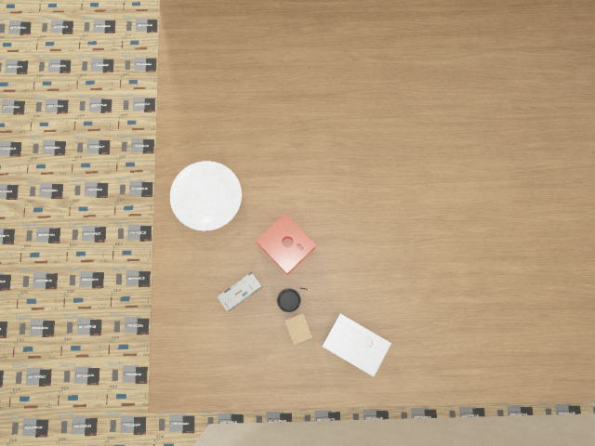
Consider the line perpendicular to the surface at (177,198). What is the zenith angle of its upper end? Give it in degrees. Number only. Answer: 26
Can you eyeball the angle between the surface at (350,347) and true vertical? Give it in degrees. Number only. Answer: 90
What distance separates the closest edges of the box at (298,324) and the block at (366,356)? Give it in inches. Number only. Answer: 1
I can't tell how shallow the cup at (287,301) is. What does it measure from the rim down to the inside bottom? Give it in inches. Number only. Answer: 2
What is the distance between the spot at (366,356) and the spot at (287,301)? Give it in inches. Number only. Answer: 7
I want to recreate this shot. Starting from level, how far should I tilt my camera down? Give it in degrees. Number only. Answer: 80
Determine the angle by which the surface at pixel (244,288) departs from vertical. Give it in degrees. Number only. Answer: 90
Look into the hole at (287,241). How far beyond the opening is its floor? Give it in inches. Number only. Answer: 1
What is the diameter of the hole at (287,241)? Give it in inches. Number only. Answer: 1
